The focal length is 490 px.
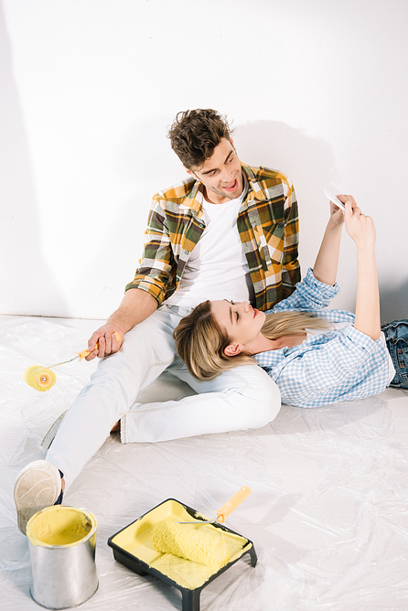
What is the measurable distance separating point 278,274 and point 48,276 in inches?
43.5

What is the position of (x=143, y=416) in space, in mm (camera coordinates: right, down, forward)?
(-185, 339, 1487)

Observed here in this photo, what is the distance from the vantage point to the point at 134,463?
141 cm

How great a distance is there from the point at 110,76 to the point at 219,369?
1309 mm

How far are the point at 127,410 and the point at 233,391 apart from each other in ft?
1.06

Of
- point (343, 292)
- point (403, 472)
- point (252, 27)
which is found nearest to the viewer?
point (403, 472)

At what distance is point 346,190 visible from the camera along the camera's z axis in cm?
215

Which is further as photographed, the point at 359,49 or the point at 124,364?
the point at 359,49

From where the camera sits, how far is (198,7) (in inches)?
75.7

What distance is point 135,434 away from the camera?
1.48 meters

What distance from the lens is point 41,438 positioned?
1.49 metres

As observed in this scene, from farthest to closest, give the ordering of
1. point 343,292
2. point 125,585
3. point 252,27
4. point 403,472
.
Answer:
1. point 343,292
2. point 252,27
3. point 403,472
4. point 125,585

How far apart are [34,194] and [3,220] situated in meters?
0.20

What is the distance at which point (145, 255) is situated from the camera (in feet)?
6.36

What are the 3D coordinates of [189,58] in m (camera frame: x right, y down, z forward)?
(-0.06, -0.99, 1.99)

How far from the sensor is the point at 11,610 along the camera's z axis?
958 millimetres

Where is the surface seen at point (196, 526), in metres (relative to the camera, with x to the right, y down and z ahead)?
(-0.02, 0.50, 1.10)

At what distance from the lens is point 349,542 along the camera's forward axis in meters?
1.15

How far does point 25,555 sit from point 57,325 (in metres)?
1.31

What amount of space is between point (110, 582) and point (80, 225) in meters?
1.60

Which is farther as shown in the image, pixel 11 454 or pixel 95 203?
pixel 95 203

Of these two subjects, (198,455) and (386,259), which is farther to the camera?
(386,259)

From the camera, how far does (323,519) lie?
121 centimetres
